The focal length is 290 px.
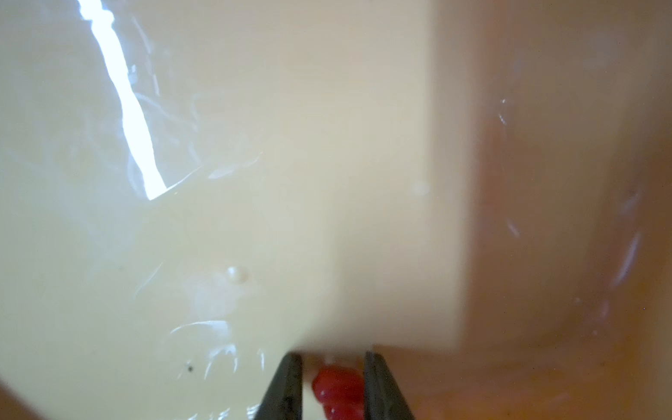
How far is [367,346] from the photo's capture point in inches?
3.73

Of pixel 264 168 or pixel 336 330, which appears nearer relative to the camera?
pixel 264 168

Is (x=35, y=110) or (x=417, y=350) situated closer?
(x=35, y=110)

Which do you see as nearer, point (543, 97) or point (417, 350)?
point (543, 97)

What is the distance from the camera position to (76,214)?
7.5 cm

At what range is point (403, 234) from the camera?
7.8 cm

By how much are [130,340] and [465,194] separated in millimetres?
110

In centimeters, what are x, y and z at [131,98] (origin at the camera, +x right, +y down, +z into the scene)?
(-4.5, -2.3, 6.5)

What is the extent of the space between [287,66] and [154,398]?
0.380 feet

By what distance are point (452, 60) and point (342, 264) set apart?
0.053 metres

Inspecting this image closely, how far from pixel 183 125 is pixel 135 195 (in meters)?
0.023

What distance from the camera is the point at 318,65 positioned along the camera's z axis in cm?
6.1

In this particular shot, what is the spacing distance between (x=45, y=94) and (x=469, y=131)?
0.095m

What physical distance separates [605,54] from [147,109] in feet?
0.337

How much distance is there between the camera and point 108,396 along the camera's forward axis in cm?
10.4

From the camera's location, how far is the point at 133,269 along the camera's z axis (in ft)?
0.272

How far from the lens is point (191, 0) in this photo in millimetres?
58

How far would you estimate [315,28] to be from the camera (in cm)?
5.9

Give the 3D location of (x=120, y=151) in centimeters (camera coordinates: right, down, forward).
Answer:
(-5.1, -1.3, 6.9)

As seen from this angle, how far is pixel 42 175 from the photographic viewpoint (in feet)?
0.232

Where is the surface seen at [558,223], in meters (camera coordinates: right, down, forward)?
(0.062, 0.003, 0.079)
